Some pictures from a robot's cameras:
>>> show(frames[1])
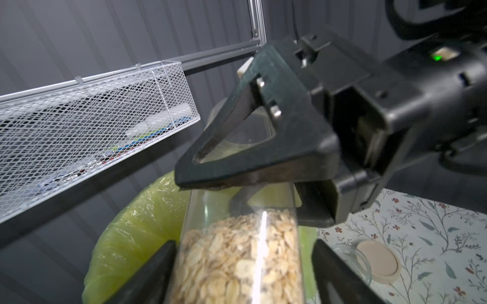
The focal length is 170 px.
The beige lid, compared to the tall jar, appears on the right side in the image.
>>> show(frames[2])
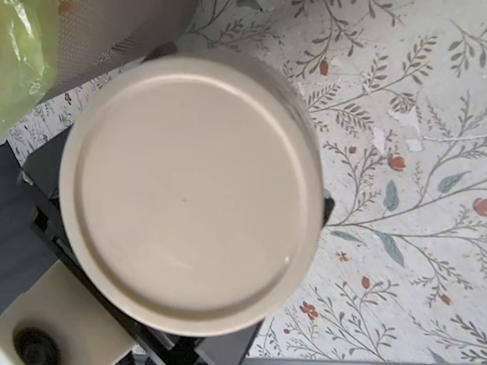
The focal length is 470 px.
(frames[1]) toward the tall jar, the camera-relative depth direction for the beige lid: closer
